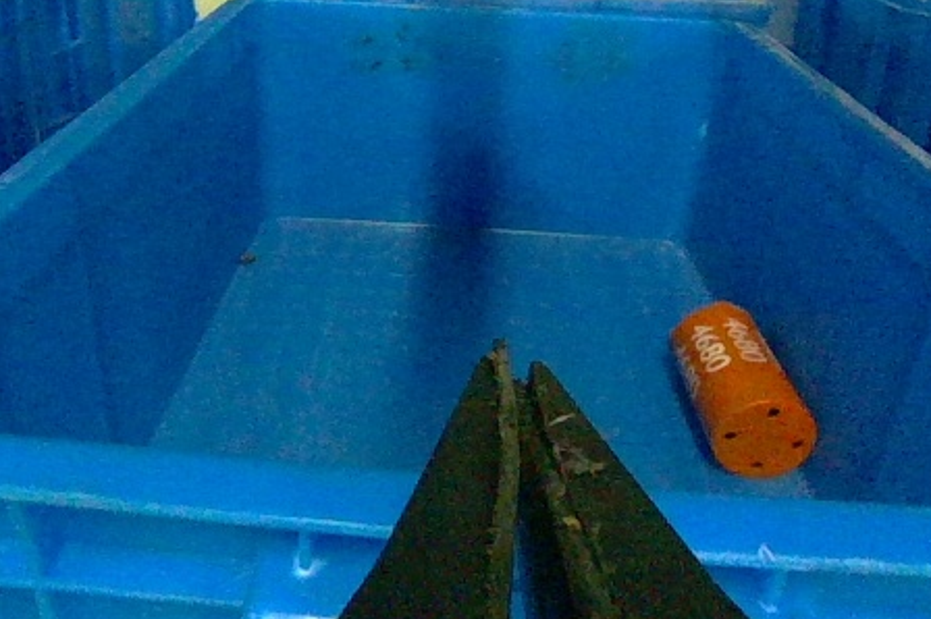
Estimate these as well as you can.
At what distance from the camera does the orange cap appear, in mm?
The z-distance from the camera to the orange cap is 364 mm.
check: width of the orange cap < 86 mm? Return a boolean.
True
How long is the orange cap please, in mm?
Measured end to end, the orange cap is approximately 82 mm.
